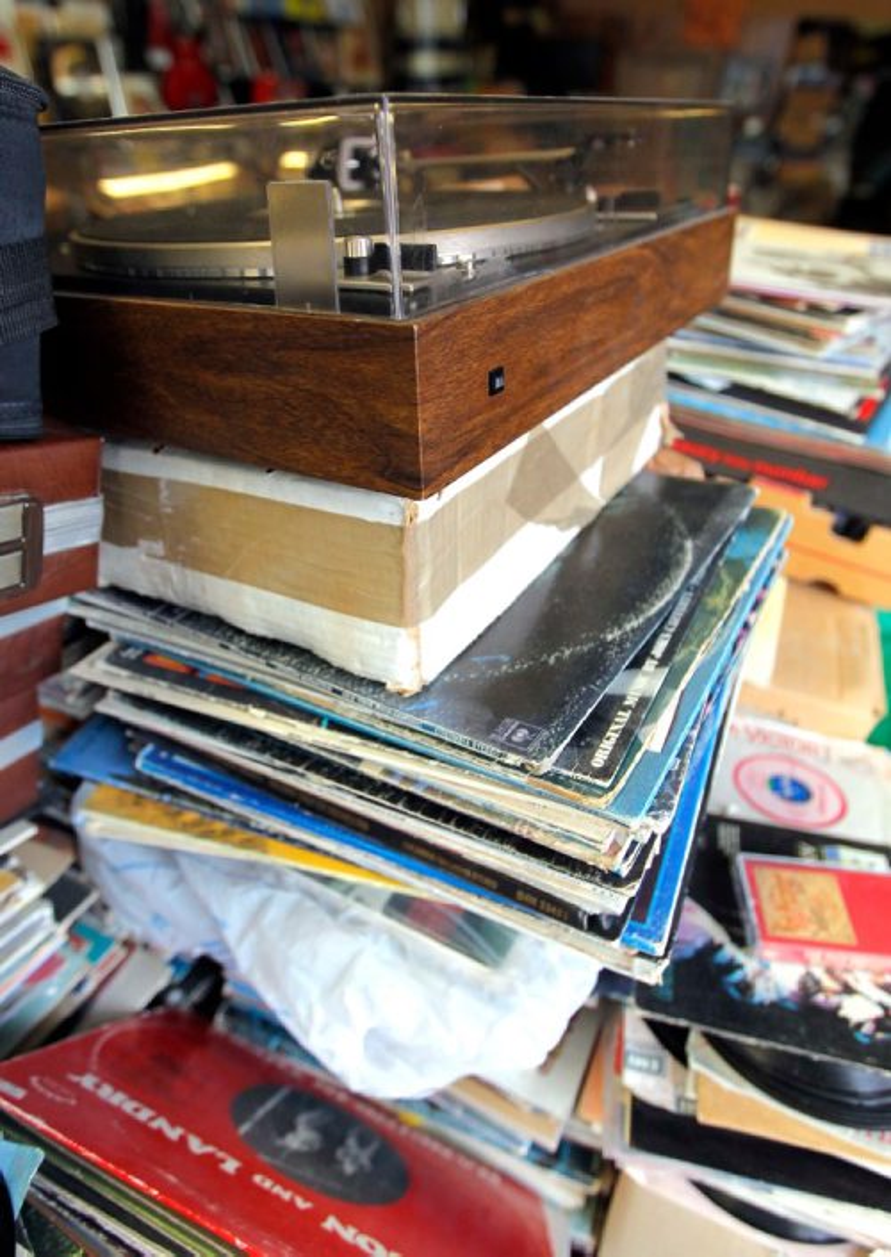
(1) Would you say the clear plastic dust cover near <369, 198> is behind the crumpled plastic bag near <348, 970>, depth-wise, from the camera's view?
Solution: No
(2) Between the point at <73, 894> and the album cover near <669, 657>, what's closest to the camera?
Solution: I'd say the album cover near <669, 657>.
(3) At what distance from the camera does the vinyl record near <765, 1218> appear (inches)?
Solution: The camera is 32.7 inches from the vinyl record near <765, 1218>.
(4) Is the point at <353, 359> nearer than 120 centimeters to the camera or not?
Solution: Yes
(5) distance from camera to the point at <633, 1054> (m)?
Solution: Approximately 0.869 meters.
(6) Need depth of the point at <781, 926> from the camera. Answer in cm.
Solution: About 85.8 centimeters from the camera.
